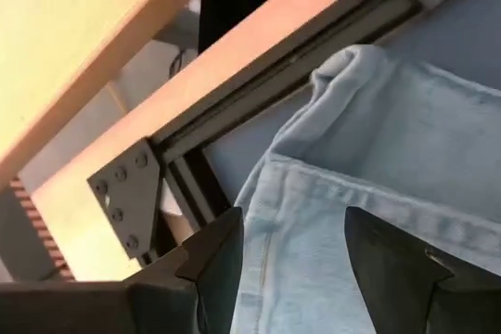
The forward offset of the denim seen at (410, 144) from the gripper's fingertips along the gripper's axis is 0.029 m.
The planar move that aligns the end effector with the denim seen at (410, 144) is 0.052 m to the right and 0.021 m up.
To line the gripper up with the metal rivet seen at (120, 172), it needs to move 0.095 m to the left.
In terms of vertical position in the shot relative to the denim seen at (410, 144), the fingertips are further down.
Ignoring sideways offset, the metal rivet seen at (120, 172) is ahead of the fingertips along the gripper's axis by 0.066 m.
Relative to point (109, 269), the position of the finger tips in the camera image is higher.
